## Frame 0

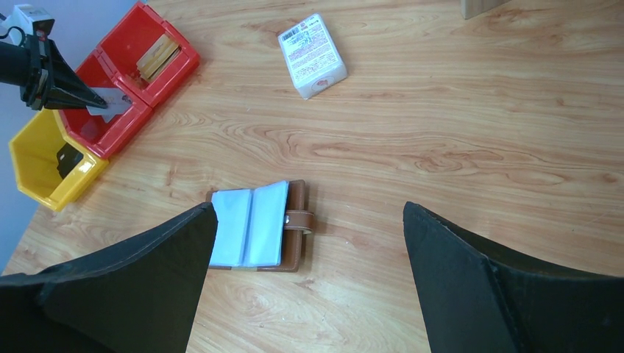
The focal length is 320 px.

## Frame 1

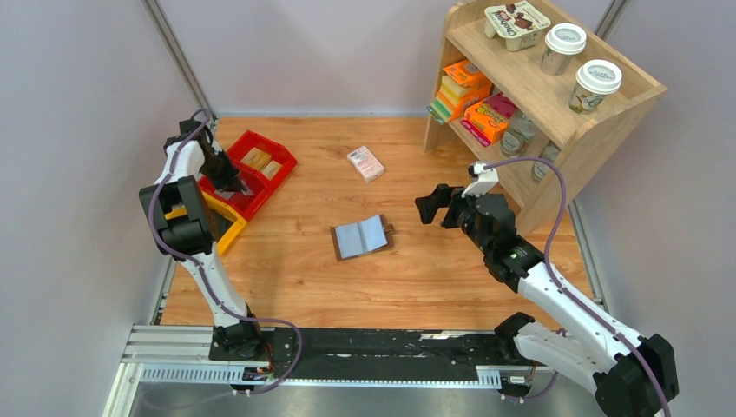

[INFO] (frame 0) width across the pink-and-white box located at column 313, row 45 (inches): 2.7
